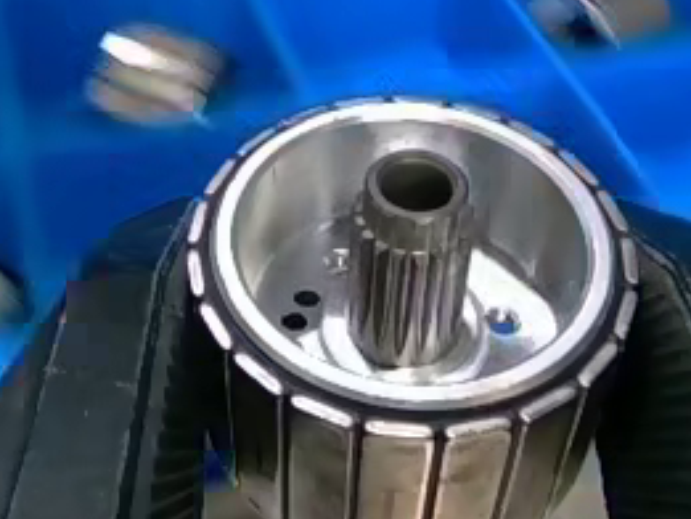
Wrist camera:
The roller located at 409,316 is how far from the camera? 8.1 centimeters
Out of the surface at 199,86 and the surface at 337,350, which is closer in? the surface at 337,350
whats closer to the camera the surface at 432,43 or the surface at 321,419 the surface at 321,419
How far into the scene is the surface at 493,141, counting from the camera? 9.1 centimeters
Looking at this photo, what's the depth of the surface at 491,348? 8.6 centimeters
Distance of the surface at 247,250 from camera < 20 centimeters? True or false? true
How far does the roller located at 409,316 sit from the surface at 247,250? 1.5 centimeters
